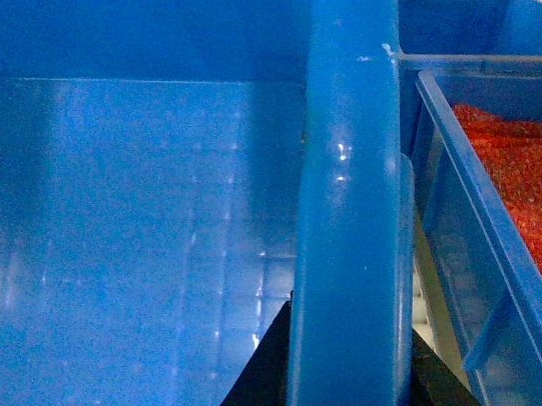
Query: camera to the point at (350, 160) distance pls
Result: 2.7 in.
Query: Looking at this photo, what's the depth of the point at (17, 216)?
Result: 10.2 in.
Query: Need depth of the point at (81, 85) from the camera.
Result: 11.0 in.
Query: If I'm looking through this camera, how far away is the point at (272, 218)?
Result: 9.4 in.
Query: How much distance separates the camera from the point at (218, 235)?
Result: 9.2 in.
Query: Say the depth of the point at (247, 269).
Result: 9.0 in.
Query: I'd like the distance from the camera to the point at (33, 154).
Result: 10.7 in.
